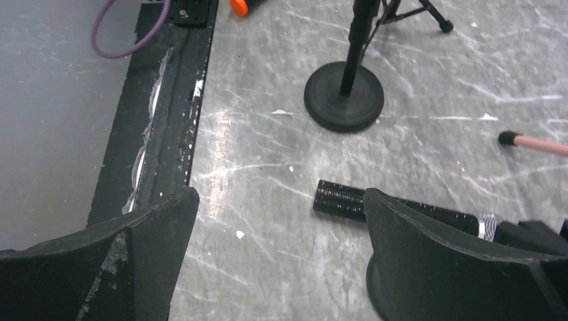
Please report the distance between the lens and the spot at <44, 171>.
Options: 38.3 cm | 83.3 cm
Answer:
38.3 cm
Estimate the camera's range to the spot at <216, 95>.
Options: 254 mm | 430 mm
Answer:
430 mm
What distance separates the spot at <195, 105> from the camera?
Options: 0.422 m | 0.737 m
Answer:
0.422 m
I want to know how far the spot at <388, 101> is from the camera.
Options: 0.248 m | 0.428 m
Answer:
0.428 m
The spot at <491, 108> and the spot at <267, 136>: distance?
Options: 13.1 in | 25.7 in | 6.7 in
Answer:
13.1 in
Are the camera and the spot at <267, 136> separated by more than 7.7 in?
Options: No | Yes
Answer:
Yes
